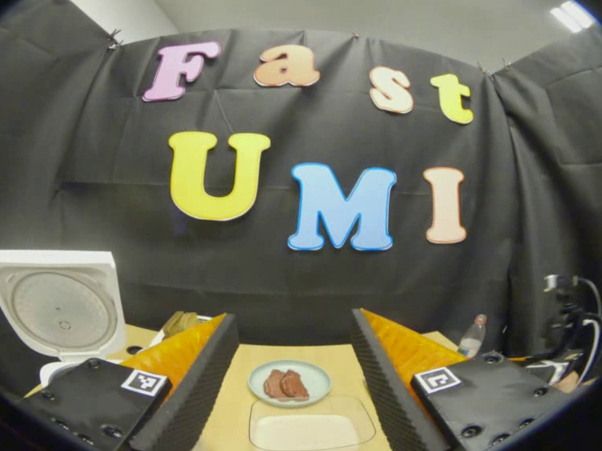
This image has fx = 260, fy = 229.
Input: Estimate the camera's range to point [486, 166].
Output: About 75.4 cm.
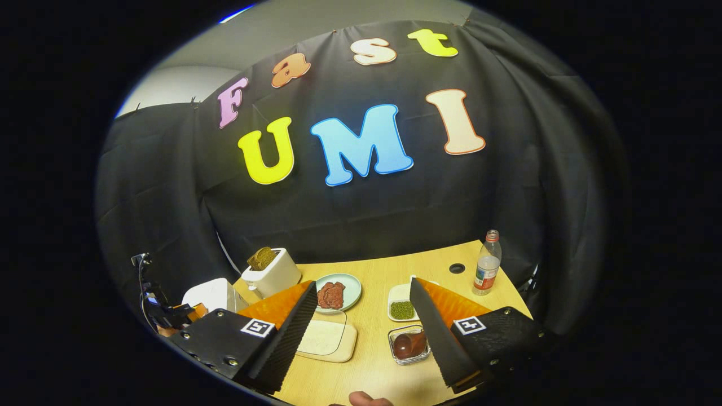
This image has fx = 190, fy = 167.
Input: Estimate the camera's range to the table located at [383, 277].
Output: About 58.5 cm.
